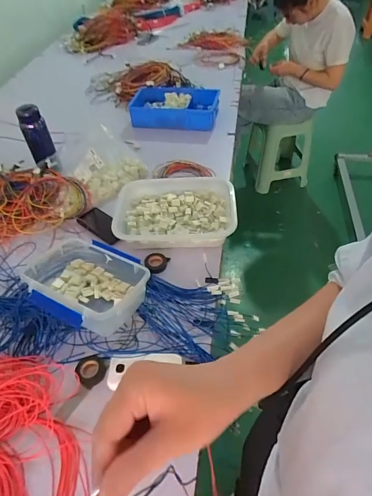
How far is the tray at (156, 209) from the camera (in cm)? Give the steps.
Edges: (113, 215), (237, 212)
Real size ≈ 35.4 cm
Size in pixels = √((237 − 113)² + (215 − 212)²) = 124 px
Focal length ≈ 340 px
Distance = focal length × real size ÷ size in pixels = 340 × 35.4 ÷ 124 = 97.1 cm
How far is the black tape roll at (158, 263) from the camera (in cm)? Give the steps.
Edges: (144, 260), (170, 260)
Real size ≈ 6.7 cm
Size in pixels = 170 − 144 = 26 px
Distance = focal length × real size ÷ size in pixels = 340 × 6.7 ÷ 26 = 87.6 cm
